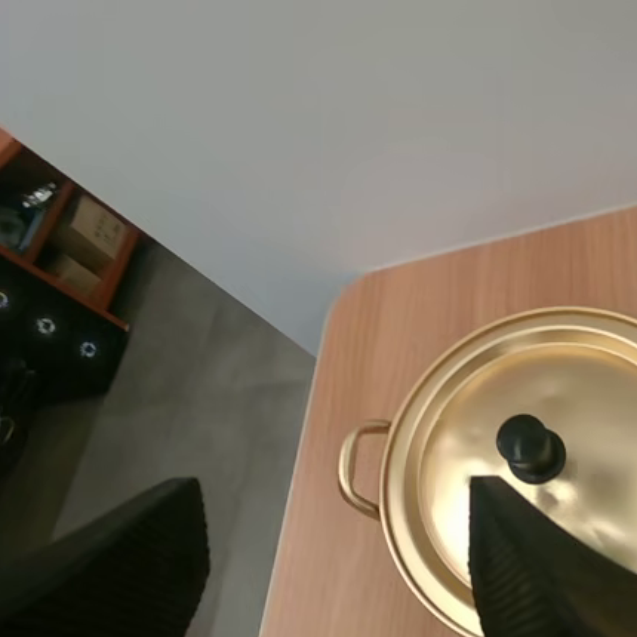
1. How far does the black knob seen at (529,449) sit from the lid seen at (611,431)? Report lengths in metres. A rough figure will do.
About 0.04 metres.
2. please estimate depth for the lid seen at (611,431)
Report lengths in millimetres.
258 millimetres or so.
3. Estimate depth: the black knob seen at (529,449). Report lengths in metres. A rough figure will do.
Looks like 0.25 metres.
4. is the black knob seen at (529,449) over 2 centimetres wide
yes
